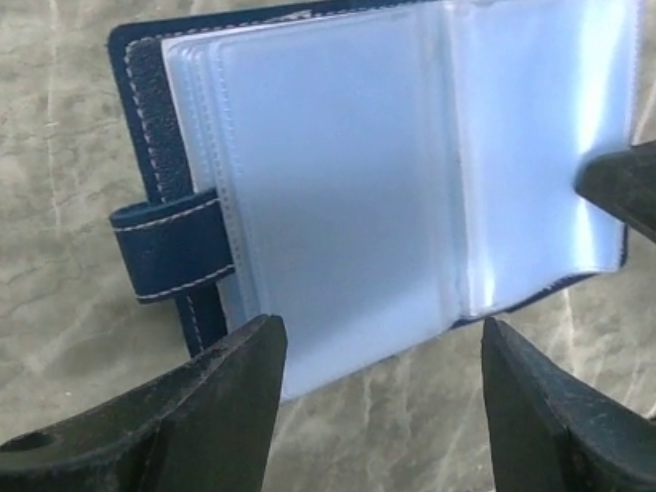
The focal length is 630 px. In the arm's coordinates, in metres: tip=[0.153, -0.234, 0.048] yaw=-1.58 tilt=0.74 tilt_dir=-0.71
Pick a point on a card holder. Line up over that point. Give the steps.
Card holder: at (388, 149)
Spot straight below the gripper: (358, 295)
Gap right in the picture ≈ 0.011 m
Gap up in the picture ≈ 0.039 m
Picture right, in the arm's axes = (cos(yaw), sin(yaw)) = (cos(-1.58), sin(-1.58)) = (-0.009, -1.000)
Picture up, in the arm's axes = (-sin(yaw), cos(yaw)) = (1.000, -0.009)
Move = gap right * picture right + gap up * picture up = 0.011 * (-0.009, -1.000) + 0.039 * (1.000, -0.009) = (0.039, -0.011) m
Goal = tip + move = (0.153, -0.234) + (0.039, -0.011) = (0.192, -0.245) m
Length of the move = sqrt(0.039^2 + (-0.011)^2) = 0.041 m
Lined up already (within 0.02 m)? 0.041 >= 0.02, so no
